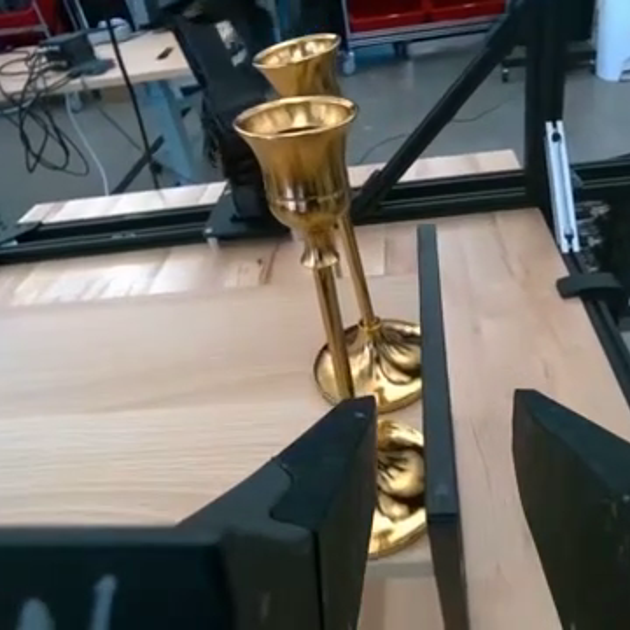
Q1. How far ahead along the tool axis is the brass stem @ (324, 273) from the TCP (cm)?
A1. 7.0 centimeters

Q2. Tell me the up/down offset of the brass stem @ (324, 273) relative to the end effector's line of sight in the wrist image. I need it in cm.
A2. Up: 1.0 centimeters

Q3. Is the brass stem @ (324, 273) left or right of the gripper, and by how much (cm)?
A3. Left: 3.2 centimeters

